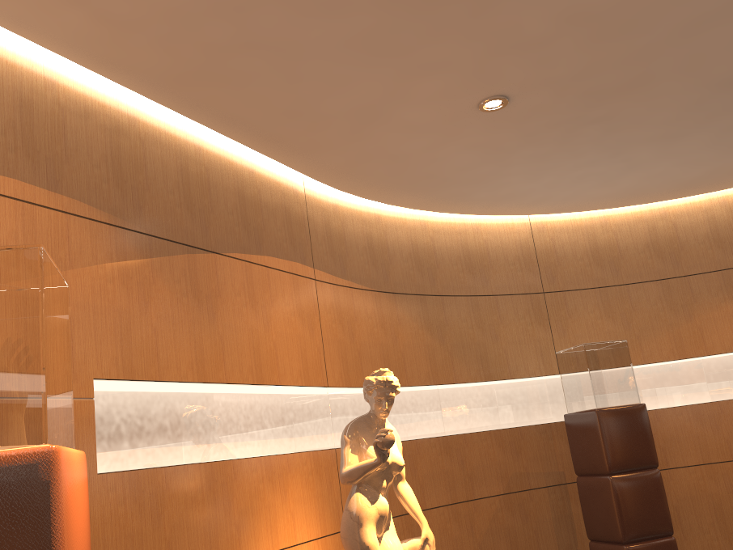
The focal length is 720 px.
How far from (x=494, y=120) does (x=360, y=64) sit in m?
1.22

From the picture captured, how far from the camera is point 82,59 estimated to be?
3298mm

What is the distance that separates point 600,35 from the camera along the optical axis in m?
3.73

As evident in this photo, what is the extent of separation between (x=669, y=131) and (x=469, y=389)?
8.15 feet

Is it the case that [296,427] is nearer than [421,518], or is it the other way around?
[421,518]

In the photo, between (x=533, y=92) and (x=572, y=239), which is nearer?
(x=533, y=92)

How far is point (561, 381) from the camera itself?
5.86 m

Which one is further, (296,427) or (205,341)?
(296,427)

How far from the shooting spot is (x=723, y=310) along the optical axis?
6541 millimetres

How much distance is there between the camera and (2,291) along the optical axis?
68.5 inches

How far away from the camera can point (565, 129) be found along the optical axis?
4.83 metres

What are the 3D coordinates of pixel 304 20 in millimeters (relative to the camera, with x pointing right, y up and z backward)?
(-280, 1149, -3250)

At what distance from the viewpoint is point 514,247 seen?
259 inches

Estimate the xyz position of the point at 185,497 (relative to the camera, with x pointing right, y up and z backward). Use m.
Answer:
(-0.87, -1.07, -3.42)

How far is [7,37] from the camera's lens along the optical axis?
313 cm

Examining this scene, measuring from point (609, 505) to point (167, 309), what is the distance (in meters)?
3.59

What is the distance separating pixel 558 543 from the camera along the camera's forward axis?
5.92m

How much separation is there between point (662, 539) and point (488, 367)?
5.95ft

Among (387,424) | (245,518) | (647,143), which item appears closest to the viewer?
(245,518)

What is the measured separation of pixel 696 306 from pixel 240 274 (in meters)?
4.44

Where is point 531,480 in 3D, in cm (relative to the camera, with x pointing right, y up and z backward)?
(137, -171, -599)

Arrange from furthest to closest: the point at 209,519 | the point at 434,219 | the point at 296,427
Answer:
the point at 434,219, the point at 296,427, the point at 209,519

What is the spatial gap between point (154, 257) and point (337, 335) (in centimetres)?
175
